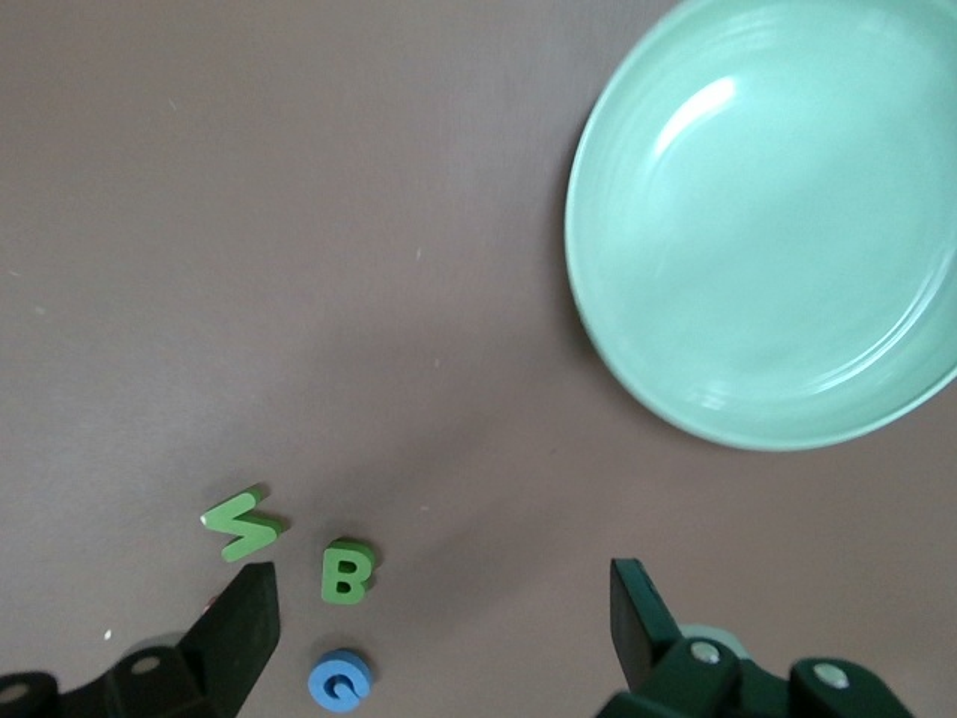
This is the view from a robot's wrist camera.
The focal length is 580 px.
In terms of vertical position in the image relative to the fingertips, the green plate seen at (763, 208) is further up.
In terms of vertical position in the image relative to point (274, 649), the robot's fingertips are further up.
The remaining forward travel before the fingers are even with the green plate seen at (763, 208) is 111 mm.
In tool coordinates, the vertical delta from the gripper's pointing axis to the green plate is 117 mm up.
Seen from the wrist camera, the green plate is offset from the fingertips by 140 mm right.
